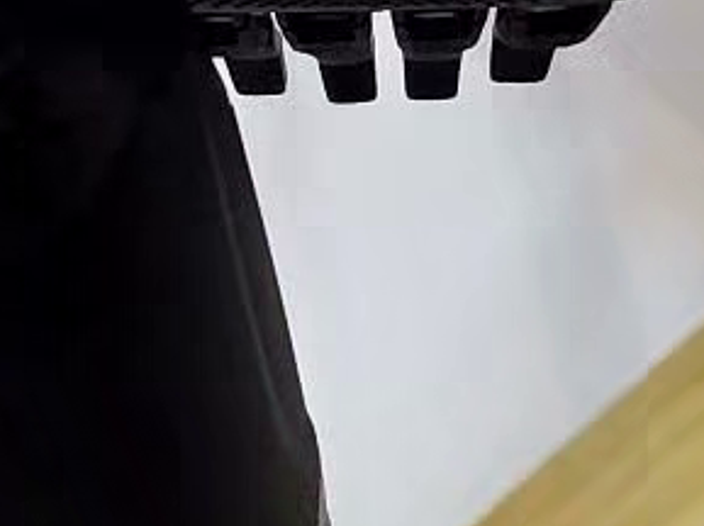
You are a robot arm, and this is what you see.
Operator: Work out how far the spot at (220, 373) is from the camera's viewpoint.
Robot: 6.3 cm
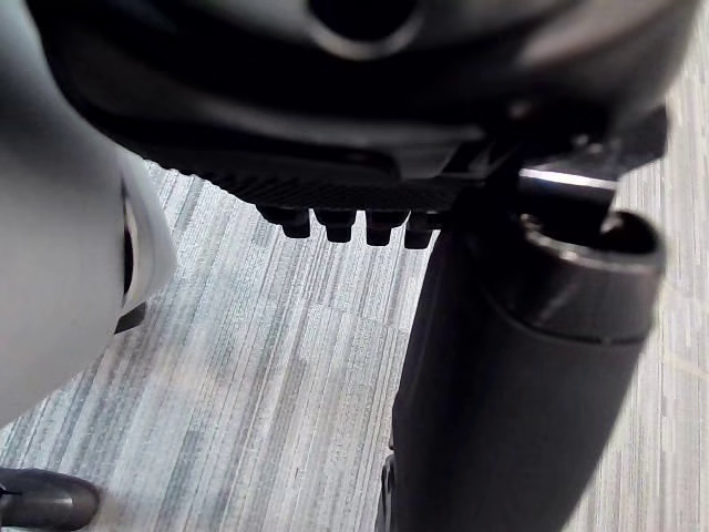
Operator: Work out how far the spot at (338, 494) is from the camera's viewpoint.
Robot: 58.3 cm
